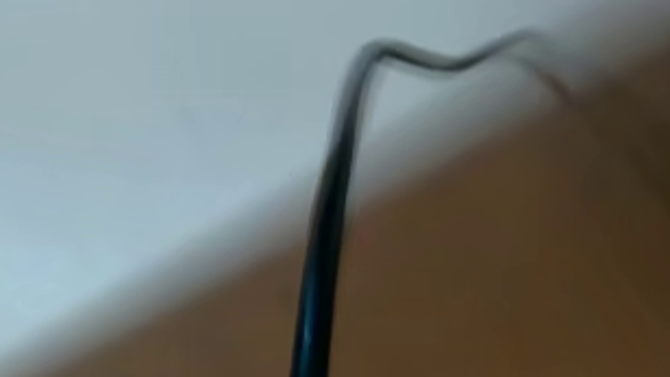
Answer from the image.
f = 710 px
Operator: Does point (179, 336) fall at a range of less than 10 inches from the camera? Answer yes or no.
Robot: No
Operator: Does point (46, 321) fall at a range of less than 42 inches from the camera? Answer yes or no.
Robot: Yes
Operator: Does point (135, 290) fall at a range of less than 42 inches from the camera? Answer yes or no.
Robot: Yes
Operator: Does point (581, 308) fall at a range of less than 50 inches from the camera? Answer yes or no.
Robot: Yes
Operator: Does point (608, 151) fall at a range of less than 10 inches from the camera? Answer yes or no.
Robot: No
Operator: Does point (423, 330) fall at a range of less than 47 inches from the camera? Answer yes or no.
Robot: Yes
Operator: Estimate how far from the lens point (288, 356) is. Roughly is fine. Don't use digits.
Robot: Twenty-three inches
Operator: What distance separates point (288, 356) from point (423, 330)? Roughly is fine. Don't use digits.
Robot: Five inches
